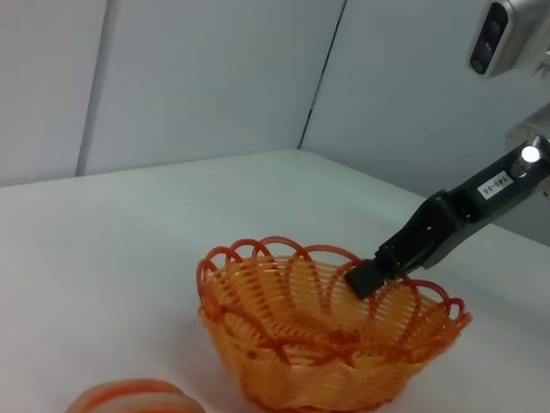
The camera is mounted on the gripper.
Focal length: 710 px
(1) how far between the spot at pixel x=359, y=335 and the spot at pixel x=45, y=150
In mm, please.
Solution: About 299 mm.
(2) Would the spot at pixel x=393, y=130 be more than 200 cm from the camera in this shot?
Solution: No.
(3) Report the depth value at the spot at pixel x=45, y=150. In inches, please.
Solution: Somewhere near 22.3 in.
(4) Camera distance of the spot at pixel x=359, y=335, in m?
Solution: Its depth is about 0.419 m.
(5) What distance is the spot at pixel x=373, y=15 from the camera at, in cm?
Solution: 88.2 cm from the camera.
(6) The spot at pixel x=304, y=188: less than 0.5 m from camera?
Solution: No.
